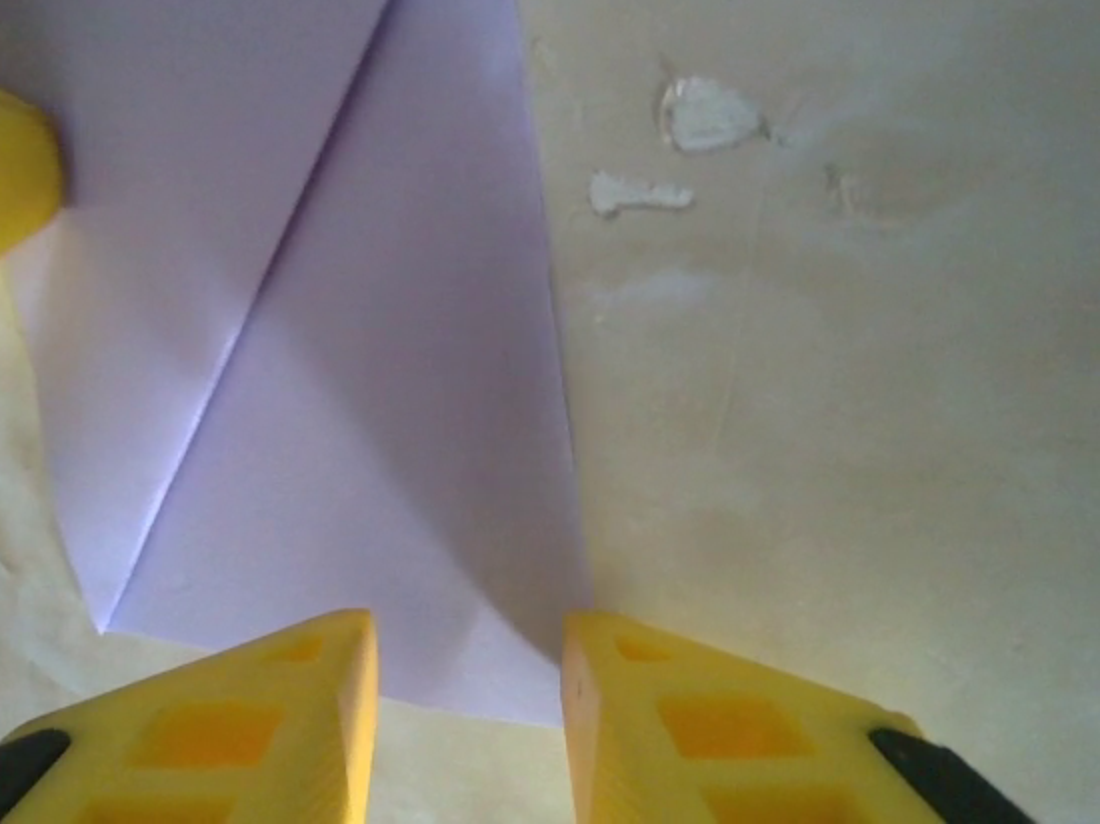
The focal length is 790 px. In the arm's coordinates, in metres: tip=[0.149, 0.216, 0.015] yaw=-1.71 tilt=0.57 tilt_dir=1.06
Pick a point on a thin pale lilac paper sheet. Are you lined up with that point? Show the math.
Thin pale lilac paper sheet: at (273, 53)
Spot straight below the gripper: (498, 621)
Error right in the picture ≈ -0.031 m
Error up in the picture ≈ 0.068 m
Picture right, in the arm's axes = (cos(yaw), sin(yaw)) = (cos(-1.71), sin(-1.71)) = (-0.139, -0.990)
Picture up, in the arm's axes = (-sin(yaw), cos(yaw)) = (0.990, -0.139)
Move = error right × picture right + error up × picture up = -0.031 × (-0.139, -0.990) + 0.068 × (0.990, -0.139) = (0.072, 0.021) m
Target = tip + move = (0.149, 0.216) + (0.072, 0.021) = (0.221, 0.237) m
Distance to move = √(0.072² + 0.021²) = 0.075 m
Lined up (within 0.02 m)? 0.075 ≥ 0.02, so no
